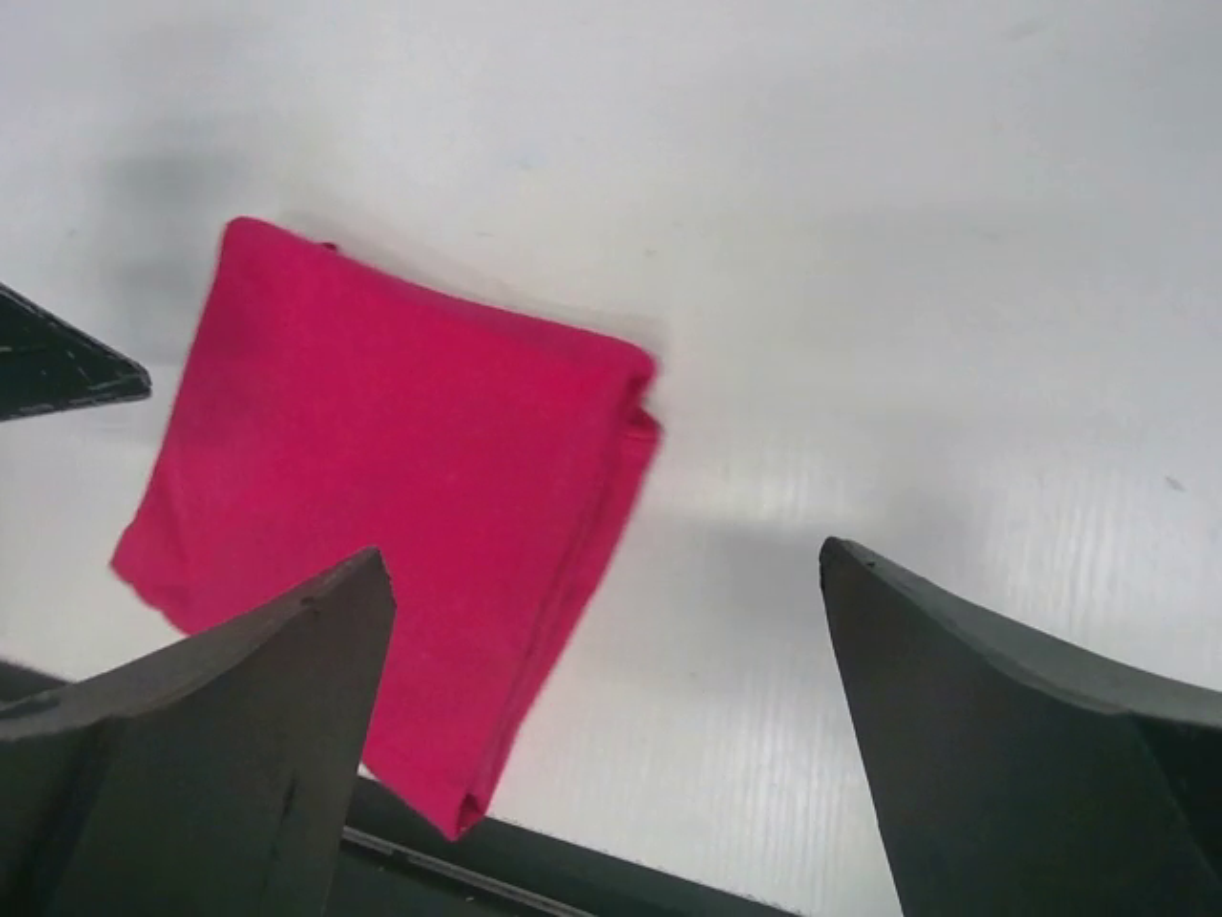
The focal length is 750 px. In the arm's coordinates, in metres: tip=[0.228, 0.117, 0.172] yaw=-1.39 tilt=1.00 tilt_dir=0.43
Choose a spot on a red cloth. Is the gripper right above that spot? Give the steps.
Red cloth: pixel (358, 409)
Spot straight below the gripper: (752, 535)
Error right in the image ~ -0.190 m
Error up in the image ~ 0.061 m
Image right, in the arm's axes = (cos(yaw), sin(yaw)) = (cos(-1.39), sin(-1.39)) = (0.180, -0.984)
Image up, in the arm's axes = (-sin(yaw), cos(yaw)) = (0.984, 0.180)
Move = error right * image right + error up * image up = -0.190 * (0.180, -0.984) + 0.061 * (0.984, 0.180) = (0.026, 0.198) m
New position = tip + move = (0.228, 0.117) + (0.026, 0.198) = (0.254, 0.315) m
Length of the move = sqrt(0.026**2 + 0.198**2) = 0.200 m
Lined up (within 0.02 m)? 0.200 >= 0.02, so no
